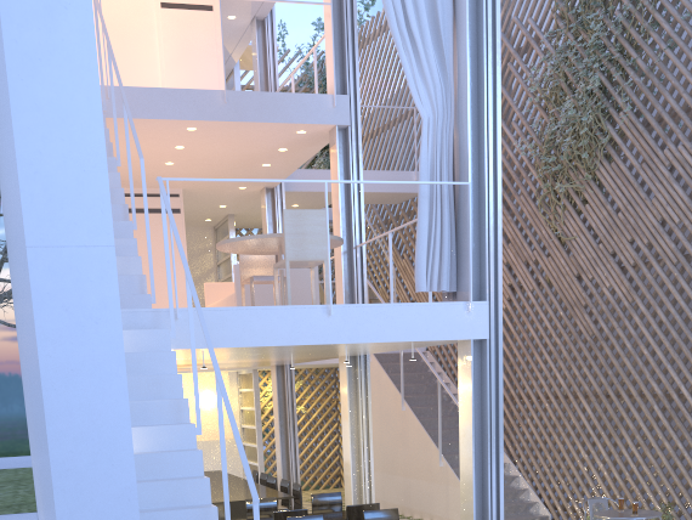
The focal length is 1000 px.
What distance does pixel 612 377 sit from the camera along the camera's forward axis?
6530 millimetres

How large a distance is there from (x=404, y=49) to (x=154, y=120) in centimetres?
196

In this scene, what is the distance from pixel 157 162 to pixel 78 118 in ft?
16.4

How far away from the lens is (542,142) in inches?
291

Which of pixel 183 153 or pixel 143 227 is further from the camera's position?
pixel 143 227

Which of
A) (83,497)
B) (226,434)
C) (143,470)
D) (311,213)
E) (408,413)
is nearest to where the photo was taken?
(83,497)

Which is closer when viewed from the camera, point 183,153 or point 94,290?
point 94,290

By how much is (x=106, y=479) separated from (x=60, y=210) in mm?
590

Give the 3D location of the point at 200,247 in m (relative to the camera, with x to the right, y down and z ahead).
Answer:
(-1.37, -0.10, 10.09)

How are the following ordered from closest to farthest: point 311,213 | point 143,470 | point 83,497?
1. point 83,497
2. point 143,470
3. point 311,213

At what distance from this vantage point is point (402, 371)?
794cm

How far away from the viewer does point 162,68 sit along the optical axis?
768cm

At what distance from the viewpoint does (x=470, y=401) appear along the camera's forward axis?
15.3ft

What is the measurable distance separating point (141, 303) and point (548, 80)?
12.7ft

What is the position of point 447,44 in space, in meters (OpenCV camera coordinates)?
(0.44, -0.87, 4.93)

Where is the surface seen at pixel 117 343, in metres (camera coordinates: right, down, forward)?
(-0.52, 0.18, 2.36)

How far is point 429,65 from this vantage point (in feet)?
16.1

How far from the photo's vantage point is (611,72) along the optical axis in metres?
6.79

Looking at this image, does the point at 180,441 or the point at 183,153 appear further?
the point at 183,153

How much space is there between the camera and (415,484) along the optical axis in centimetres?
773

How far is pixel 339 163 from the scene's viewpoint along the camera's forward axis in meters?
6.65

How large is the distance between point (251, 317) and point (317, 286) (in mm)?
1725

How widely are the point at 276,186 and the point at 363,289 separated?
206cm
